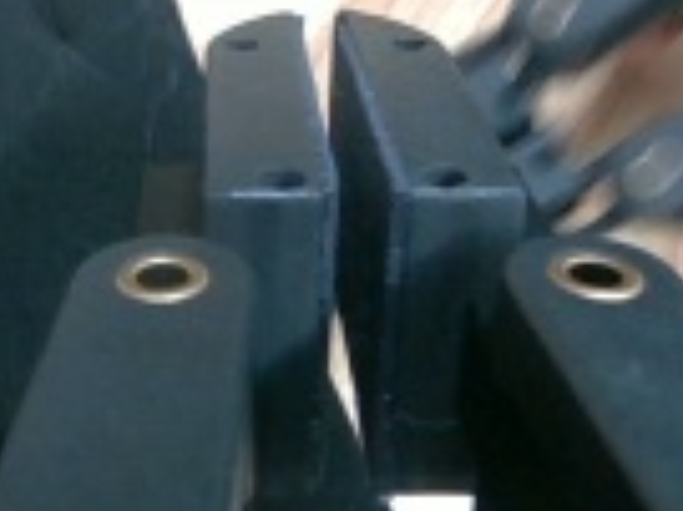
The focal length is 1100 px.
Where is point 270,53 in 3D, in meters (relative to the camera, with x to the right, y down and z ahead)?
(-0.007, -0.021, 0.110)

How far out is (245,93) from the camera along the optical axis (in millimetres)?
100

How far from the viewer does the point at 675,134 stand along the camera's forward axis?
128 millimetres

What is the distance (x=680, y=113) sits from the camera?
129 mm

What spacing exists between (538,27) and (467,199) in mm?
60

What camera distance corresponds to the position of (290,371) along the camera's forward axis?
0.09m

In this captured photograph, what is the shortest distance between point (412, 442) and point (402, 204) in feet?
0.07

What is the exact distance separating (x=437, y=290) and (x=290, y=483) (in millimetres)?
20

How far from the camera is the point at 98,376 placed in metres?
0.07

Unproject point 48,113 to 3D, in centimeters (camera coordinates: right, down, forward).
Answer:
(-4.0, -1.9, 14.4)

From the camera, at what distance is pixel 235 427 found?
64 mm

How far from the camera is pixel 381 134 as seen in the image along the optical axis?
0.09 m

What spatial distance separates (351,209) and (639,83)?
12.6cm

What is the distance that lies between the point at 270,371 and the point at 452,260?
1.7 centimetres

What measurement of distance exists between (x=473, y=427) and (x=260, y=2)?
0.11m

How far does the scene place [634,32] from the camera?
0.470 ft

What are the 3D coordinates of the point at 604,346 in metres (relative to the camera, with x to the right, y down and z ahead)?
(0.016, 0.005, 0.071)

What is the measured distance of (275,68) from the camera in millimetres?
105
